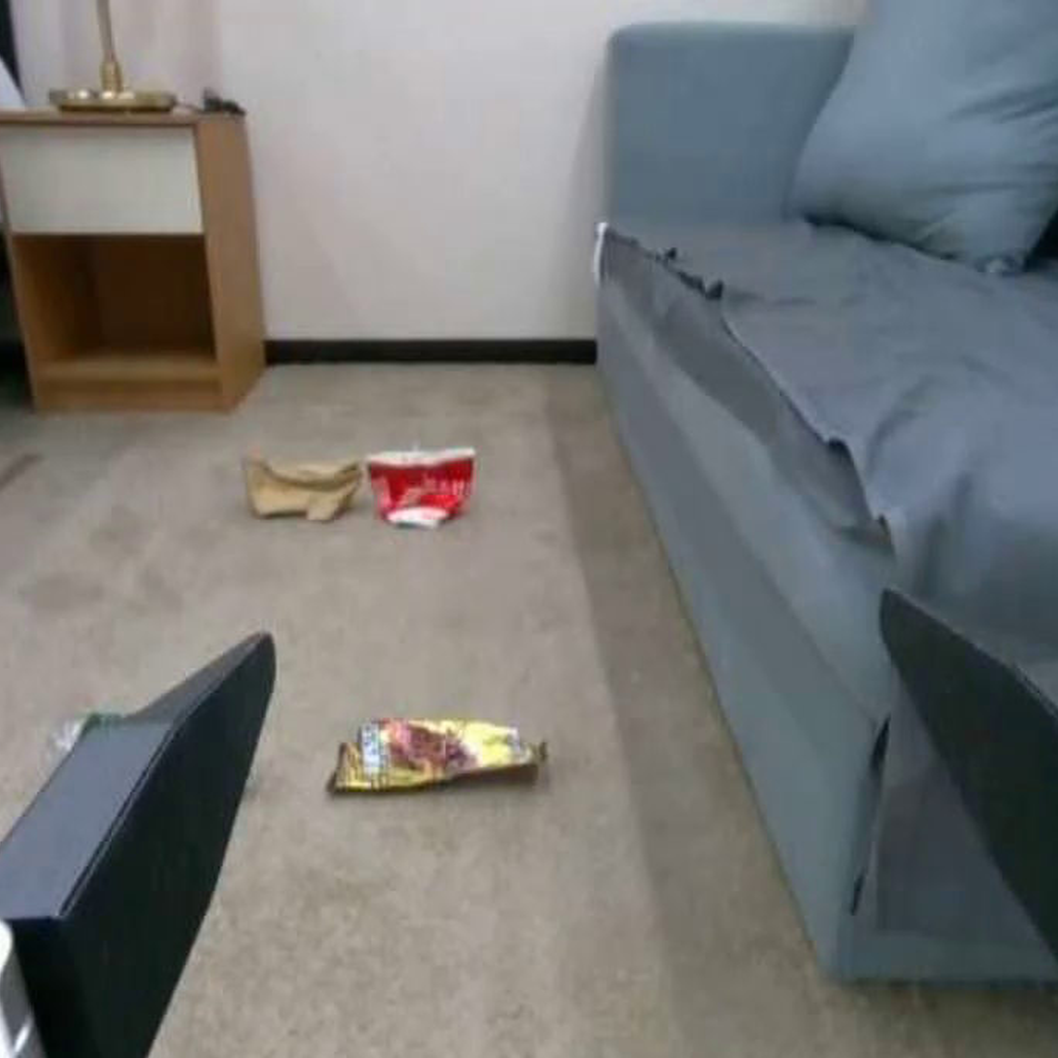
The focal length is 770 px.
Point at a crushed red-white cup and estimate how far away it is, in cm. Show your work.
Pixel: (421, 483)
Edge pixels: (370, 491), (472, 486)
Span in the image = √((472 − 370)² + (491 − 486)²) = 102 px
True span ≈ 15.6 cm
Depth = focal length × true span / span in the image = 770 × 15.6 / 102 = 117.8 cm
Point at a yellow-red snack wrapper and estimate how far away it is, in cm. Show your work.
Pixel: (435, 752)
Edge pixels: (337, 755), (545, 755)
Span in the image = 545 − 337 = 208 px
True span ≈ 19.8 cm
Depth = focal length × true span / span in the image = 770 × 19.8 / 208 = 73.3 cm
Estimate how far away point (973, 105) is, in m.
1.074
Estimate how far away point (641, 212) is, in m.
1.613
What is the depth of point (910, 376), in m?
0.573
